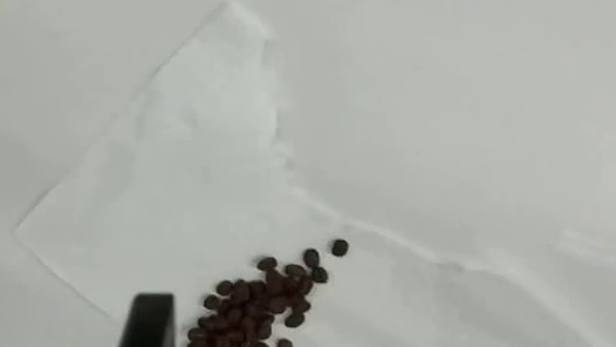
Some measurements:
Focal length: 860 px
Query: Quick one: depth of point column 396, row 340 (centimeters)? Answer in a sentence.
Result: Looking through the camera, point column 396, row 340 is about 45.9 centimeters away.
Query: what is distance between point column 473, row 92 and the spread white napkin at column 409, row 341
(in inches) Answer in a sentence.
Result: Point column 473, row 92 and the spread white napkin at column 409, row 341 sit about 5.6 inches from each other.
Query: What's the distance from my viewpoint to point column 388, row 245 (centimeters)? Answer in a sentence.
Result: Point column 388, row 245 appears at a camera distance of 43.2 centimeters.
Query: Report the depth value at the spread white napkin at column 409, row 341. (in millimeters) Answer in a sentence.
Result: Measured from the camera, the spread white napkin at column 409, row 341 is 458 millimeters away.
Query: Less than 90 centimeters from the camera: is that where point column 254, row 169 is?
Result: Yes
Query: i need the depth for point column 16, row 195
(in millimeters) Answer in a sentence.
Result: From the lens, point column 16, row 195 is about 438 millimeters away.
